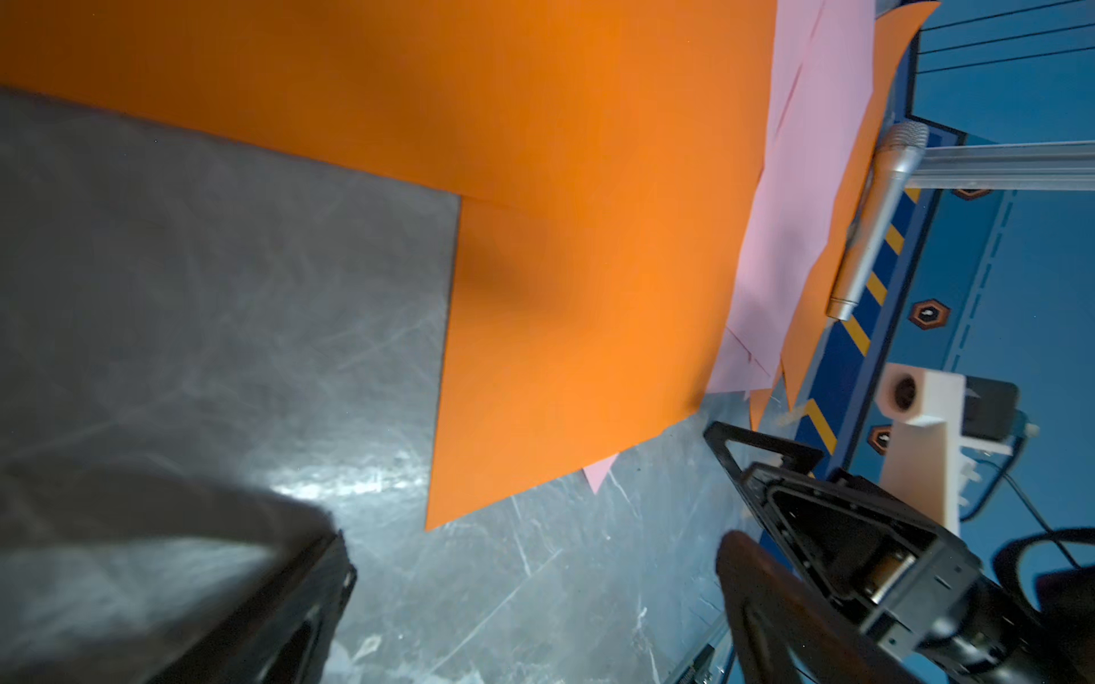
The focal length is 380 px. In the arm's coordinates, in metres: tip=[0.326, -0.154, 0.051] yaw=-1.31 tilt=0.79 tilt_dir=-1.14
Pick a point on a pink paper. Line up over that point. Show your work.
Pink paper: at (595, 471)
Where the gripper would land: (454, 480)
Error right in the image ≈ 0.075 m
Error up in the image ≈ -0.039 m (measured parallel to the ground, though from here the point appears above the landing spot)
Image right, in the arm's axes = (cos(yaw), sin(yaw)) = (cos(-1.31), sin(-1.31)) = (0.258, -0.966)
Image up, in the arm's axes = (-sin(yaw), cos(yaw)) = (0.966, 0.258)
Move = error right · image right + error up · image up = 0.075 · (0.258, -0.966) + (-0.039) · (0.966, 0.258) = (-0.018, -0.083) m
Goal = tip + move = (0.326, -0.154) + (-0.018, -0.083) = (0.308, -0.237) m
Length of the move = √((-0.018)² + (-0.083)²) = 0.085 m
Lined up already (within 0.02 m)? 0.085 ≥ 0.02, so no
